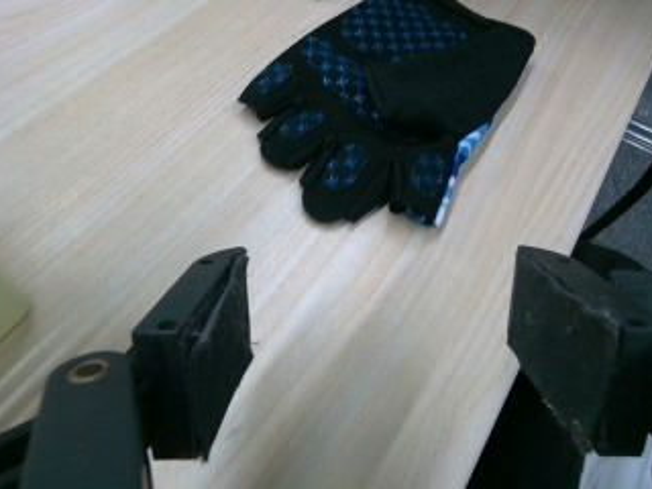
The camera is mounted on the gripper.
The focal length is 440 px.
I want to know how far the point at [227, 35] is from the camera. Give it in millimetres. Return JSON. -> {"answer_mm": 198}
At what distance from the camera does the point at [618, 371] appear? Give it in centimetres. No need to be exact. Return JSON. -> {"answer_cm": 6}
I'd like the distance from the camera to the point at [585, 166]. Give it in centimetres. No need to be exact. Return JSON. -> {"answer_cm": 17}
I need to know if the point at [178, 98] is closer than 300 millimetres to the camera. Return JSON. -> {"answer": true}
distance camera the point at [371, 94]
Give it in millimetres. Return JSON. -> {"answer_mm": 159}
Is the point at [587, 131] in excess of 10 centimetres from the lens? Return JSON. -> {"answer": true}
